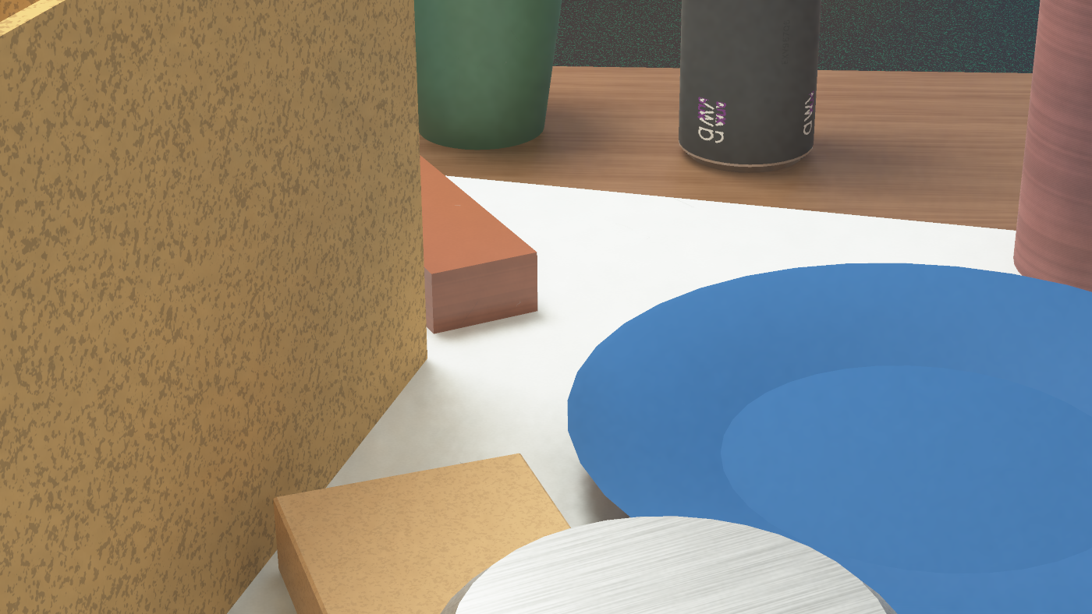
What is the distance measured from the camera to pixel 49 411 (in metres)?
0.393

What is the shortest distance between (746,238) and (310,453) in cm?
22.4

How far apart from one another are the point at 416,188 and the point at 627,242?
0.128 m

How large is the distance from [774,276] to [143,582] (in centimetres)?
25.3

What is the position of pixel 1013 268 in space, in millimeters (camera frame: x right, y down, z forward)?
(160, -13, 671)

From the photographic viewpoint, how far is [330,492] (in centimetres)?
49.7

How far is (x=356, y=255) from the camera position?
54.4 cm

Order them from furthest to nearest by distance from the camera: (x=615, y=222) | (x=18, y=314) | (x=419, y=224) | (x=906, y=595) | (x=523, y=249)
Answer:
(x=615, y=222), (x=523, y=249), (x=419, y=224), (x=906, y=595), (x=18, y=314)

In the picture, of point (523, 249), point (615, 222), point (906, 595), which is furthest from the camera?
point (615, 222)

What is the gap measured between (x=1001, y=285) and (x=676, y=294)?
10.7 centimetres

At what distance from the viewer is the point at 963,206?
28.56 inches

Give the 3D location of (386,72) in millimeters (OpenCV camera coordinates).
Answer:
(-45, -66, 549)

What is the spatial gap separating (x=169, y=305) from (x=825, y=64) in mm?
2837

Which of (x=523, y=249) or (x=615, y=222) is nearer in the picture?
(x=523, y=249)

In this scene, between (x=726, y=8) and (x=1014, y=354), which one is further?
(x=726, y=8)

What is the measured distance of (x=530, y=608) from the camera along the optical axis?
297 mm

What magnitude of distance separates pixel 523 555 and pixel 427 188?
384 millimetres

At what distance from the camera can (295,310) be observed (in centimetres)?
50.7

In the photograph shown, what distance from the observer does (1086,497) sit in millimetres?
528

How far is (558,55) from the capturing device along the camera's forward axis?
10.648 ft

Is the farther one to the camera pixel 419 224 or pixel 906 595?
pixel 419 224

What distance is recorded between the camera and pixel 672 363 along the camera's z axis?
0.581 metres

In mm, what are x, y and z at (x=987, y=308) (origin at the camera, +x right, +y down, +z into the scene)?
(137, 0, 611)
